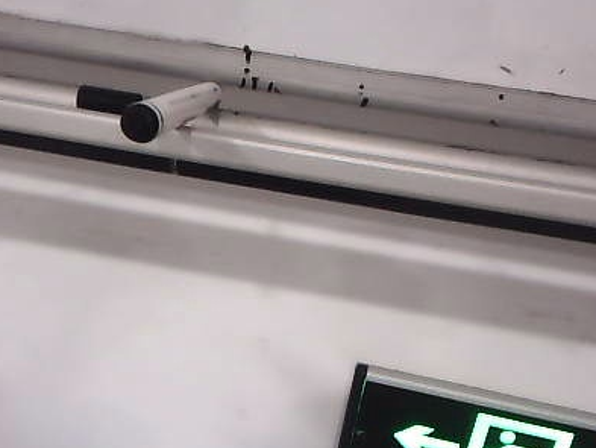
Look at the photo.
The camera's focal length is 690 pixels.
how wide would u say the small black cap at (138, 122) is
1.5 centimetres
